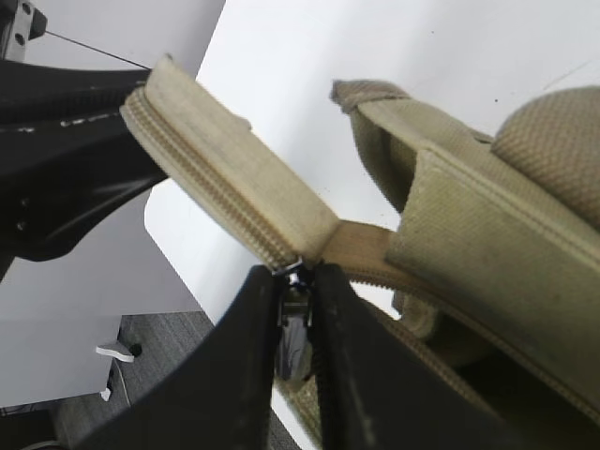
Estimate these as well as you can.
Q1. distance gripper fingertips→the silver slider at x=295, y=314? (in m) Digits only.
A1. 0.017

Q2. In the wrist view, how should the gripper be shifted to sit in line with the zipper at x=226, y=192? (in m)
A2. left: 0.017, up: 0.031

